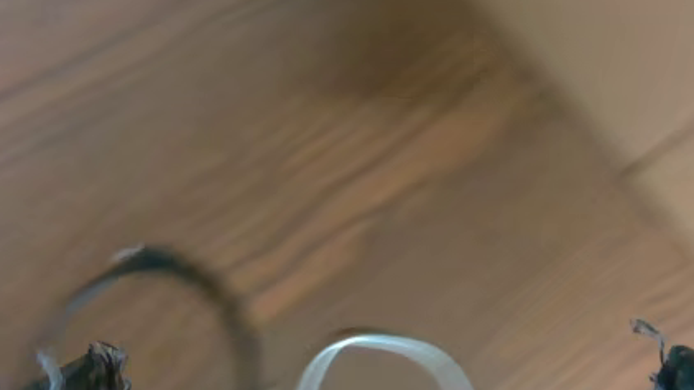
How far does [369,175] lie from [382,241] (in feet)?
0.152

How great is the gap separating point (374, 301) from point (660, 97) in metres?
0.204

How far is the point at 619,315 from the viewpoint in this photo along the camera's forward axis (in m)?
0.319

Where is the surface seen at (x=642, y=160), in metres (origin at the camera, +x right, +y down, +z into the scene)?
(0.188, -0.022, 0.330)

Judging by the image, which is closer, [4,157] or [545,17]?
[545,17]

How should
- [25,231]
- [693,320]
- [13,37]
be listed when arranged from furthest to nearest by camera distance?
[13,37], [25,231], [693,320]

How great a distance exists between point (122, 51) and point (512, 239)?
0.318m

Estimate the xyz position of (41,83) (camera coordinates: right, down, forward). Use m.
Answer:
(-0.230, -0.084, 0.418)

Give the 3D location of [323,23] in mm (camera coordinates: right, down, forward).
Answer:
(-17, -127, 402)

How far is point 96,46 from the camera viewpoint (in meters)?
0.421

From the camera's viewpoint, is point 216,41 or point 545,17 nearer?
point 545,17

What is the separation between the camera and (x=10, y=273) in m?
0.378

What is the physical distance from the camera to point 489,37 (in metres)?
0.382

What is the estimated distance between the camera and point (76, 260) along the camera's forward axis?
37.4 centimetres

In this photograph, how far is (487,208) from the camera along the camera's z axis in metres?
0.348

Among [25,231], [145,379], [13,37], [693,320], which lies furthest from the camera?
[13,37]

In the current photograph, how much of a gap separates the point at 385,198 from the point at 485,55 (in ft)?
0.416

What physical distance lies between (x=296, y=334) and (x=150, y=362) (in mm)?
97

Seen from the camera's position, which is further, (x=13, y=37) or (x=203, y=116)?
(x=13, y=37)

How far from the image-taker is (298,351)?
1.110 feet

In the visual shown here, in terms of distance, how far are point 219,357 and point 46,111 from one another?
229 millimetres

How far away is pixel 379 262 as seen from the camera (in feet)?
1.141

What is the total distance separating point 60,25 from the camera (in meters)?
0.430
